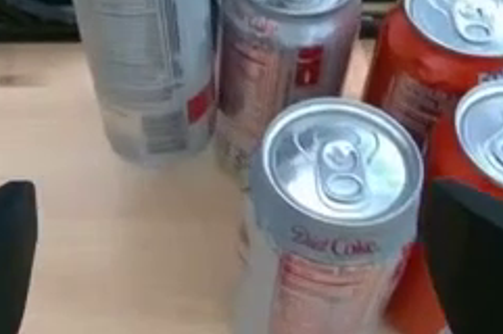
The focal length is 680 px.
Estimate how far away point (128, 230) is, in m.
0.361
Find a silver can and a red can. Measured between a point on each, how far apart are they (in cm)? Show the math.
Silver can: at (337, 165), depth ≈ 23.7 cm
Red can: at (458, 38), depth ≈ 28.3 cm
Difference across the image ≈ 7.9 cm
Depth difference = 28.3 - 23.7 = 4.6 cm
Straight-line distance = √(difference across the image² + depth difference²) = √(7.9² + 4.6²) = 9.1 cm
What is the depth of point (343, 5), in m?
0.293
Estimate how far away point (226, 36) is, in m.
0.324
